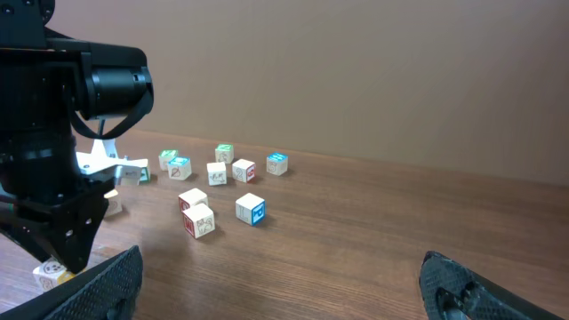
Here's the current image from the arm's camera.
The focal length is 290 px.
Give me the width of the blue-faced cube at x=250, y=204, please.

I'd estimate 4.5 cm.

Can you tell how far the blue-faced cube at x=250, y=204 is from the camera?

Close to 39.9 cm.

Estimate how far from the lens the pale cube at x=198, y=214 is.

The camera is 37.2 cm from the pale cube at x=198, y=214.

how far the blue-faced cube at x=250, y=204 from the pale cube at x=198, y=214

Roughly 7.0 cm in a straight line.

